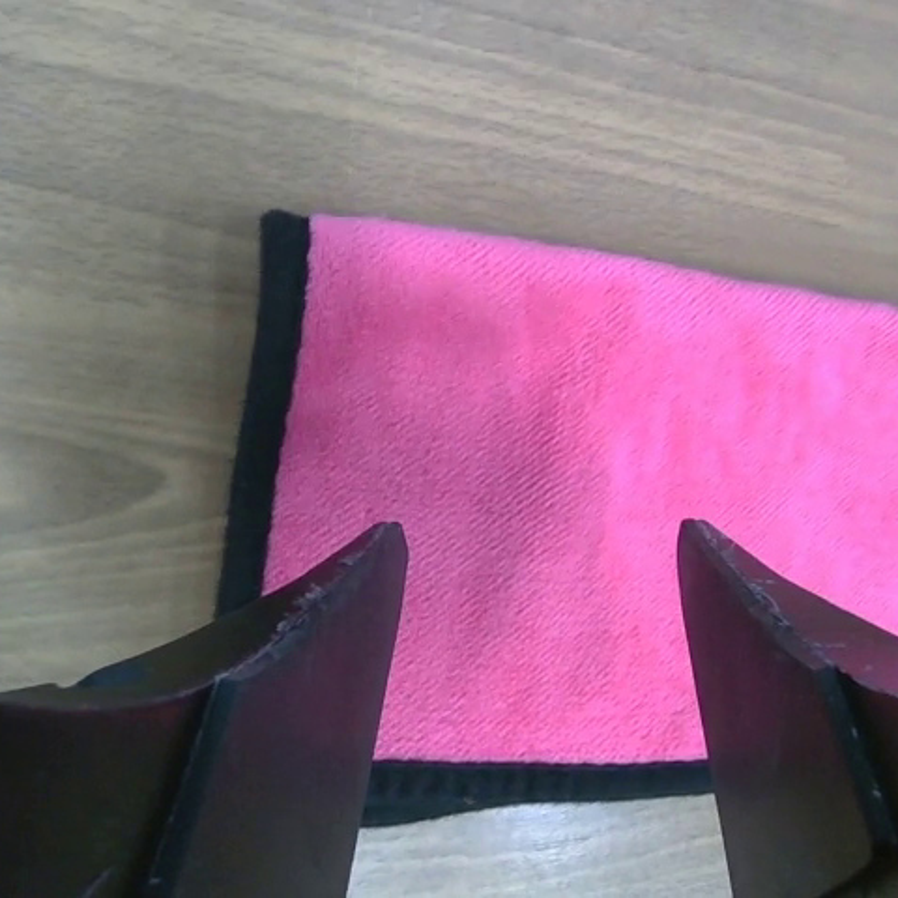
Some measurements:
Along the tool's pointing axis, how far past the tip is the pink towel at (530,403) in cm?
4.9

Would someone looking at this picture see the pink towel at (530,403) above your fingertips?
yes

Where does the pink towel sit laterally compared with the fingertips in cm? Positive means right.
-0.2

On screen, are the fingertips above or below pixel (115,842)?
above

